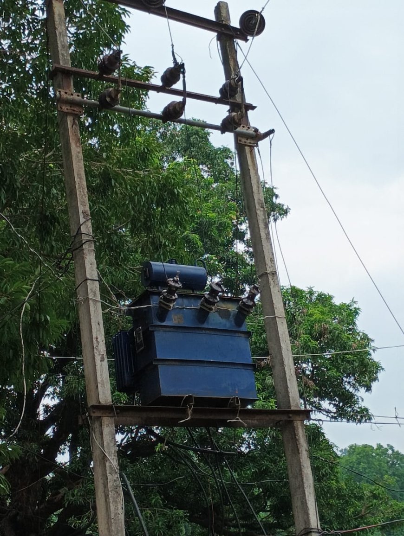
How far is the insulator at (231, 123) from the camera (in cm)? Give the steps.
Edges: (221, 122), (241, 122)
True size: about 17.9 cm
Size in pixels = 241 - 221 = 20 px
Focal length: about 700 px
Distance from the camera = focal length * true size / size in pixels = 700 * 17.9 / 20 = 626.5 cm
